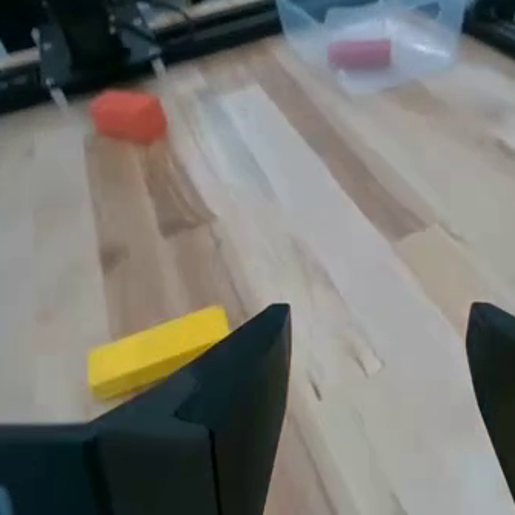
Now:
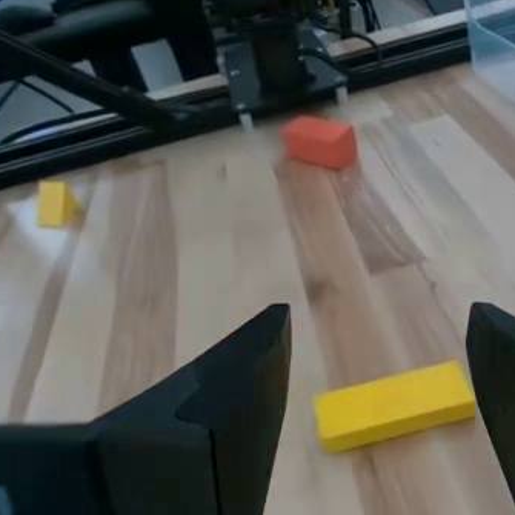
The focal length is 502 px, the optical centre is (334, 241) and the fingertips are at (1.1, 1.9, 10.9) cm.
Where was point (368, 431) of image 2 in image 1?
[133, 373]
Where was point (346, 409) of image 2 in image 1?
[115, 357]
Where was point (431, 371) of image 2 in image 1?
[197, 315]
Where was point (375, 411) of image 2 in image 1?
[140, 355]
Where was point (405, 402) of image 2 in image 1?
[168, 343]
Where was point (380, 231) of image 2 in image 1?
[178, 198]
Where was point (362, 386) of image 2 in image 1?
[131, 335]
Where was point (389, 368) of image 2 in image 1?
[167, 318]
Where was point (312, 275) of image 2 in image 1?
[109, 244]
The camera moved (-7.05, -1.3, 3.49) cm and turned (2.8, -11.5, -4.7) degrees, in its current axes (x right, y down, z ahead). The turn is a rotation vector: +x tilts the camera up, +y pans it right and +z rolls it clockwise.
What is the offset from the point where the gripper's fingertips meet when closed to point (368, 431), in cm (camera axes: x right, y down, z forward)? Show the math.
Same point in image 1: (133, 373)
Lens distortion: small
Corrected for the turn = (133, 373) rotated by (-2.8, 11.5, 4.7) degrees = (230, 379)
Parallax in x = 230 - 368 = -138 px
Pixels from centre = 230 - 334 = -104 px
Depth = (focal length * move right - pixels from centre * move ahead) / parallax = (502 * (-7.05) - (-104) * 3.49) / (-138) = (-3539.1 - (-362.96)) / (-138) = -3176.14 / (-138) = 23.0 cm
Right of the camera = (x - centre x) * depth / focal length = (368 - 334) * 23.0 / 502 = 1.6 cm
Down from the camera = (y - centre y) * depth / focal length = (431 - 241) * 23.0 / 502 = 8.7 cm
Offset = (right, down, depth) - fingertips = (1.6, 8.7, 23.0) - (1.1, 1.9, 10.9) = (0.5, 6.8, 12.1) cm
Between the fingers? no
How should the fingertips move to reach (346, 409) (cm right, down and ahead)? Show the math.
Same point in image 1: (115, 357)
Lens distortion: small
Corrected for the turn = (115, 357) rotated by (-2.8, 11.5, 4.7) degrees = (216, 361)
Parallax in x = 216 - 346 = -130 px
Pixels from centre = 216 - 334 = -118 px
Depth = (focal length * move right - pixels from centre * move ahead) / parallax = (502 * (-7.05) - (-118) * 3.49) / (-130) = (-3539.1 - (-411.82)) / (-130) = -3127.28 / (-130) = 24.1 cm
Right of the camera = (x - centre x) * depth / focal length = (346 - 334) * 24.1 / 502 = 0.6 cm
Down from the camera = (y - centre y) * depth / focal length = (409 - 241) * 24.1 / 502 = 8.1 cm
Offset = (right, down, depth) - fingertips = (0.6, 8.1, 24.1) - (1.1, 1.9, 10.9) = (-0.5, 6.2, 13.2) cm
Between the fingers? no
